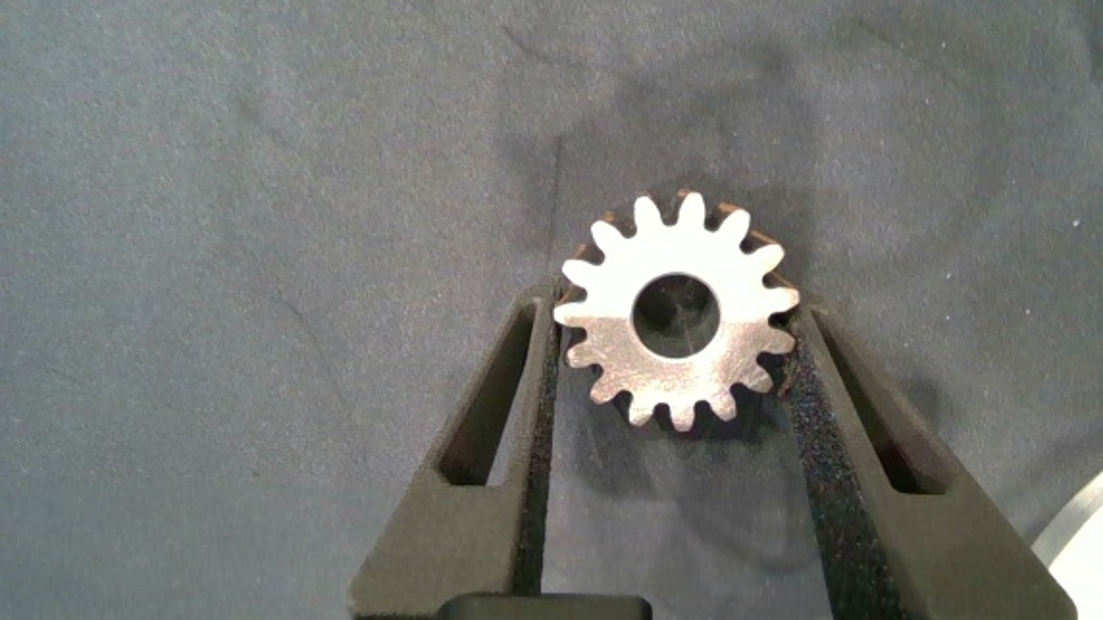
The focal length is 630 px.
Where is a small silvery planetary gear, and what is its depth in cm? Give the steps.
Location: (678, 264)
Endpoints: (645, 196), (703, 401)
Size in the image = sqrt((703 - 645)^2 + (401 - 196)^2) = 213 px
True size ≈ 4.0 cm
Depth = focal length * true size / size in the image = 630 * 4.0 / 213 = 11.8 cm
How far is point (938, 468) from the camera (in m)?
0.08
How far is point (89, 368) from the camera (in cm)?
14.2
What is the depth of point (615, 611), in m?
0.06
